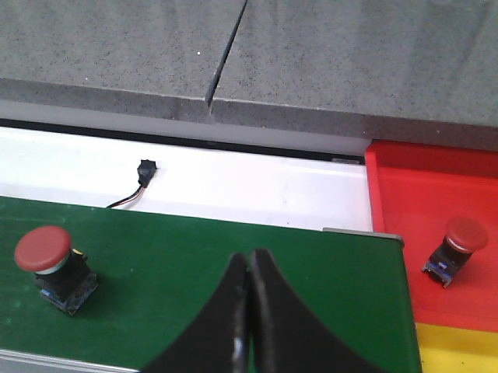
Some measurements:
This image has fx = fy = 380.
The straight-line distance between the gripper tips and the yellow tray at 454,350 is 0.34 m.
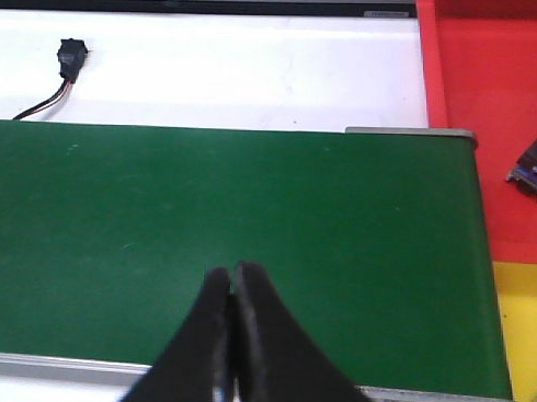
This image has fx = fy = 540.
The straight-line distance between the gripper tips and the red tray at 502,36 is 0.42 m.
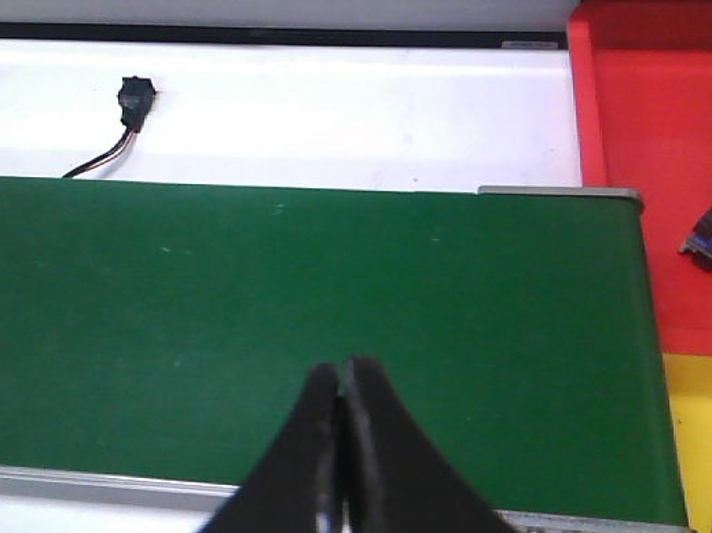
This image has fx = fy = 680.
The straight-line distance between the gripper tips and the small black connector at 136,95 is 0.40 m.
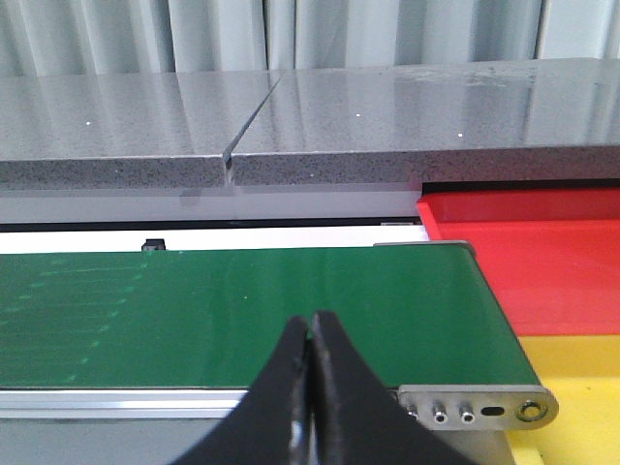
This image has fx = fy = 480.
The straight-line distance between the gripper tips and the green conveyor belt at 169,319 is 0.22 m.
